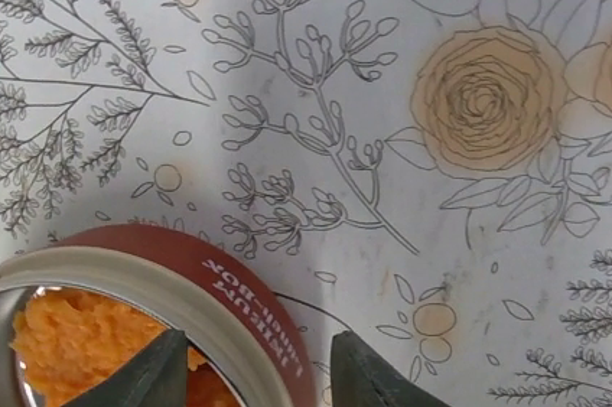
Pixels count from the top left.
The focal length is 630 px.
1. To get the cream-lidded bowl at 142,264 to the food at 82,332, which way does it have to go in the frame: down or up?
down
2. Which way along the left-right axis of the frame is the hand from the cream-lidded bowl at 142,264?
right
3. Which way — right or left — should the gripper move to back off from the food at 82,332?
right
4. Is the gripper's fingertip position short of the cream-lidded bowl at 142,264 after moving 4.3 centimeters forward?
No
